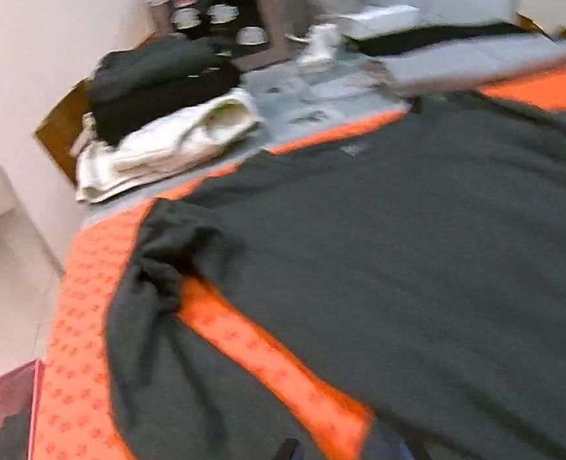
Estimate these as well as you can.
As seen in the photo, which lies farther from the camera: the spot at (222, 6) or the spot at (424, 398)? the spot at (222, 6)
How far does the spot at (376, 318) lie from the point of view of this shot, in m? ~0.326 metres
If you measured from the camera, would the spot at (240, 319) or the spot at (487, 113) be closer? the spot at (240, 319)
Is it more than 0.4 metres from the camera to the spot at (352, 137)? yes
Kindly provide the distance between the spot at (376, 318) and the spot at (352, 137). I need it in m. ~0.323 metres
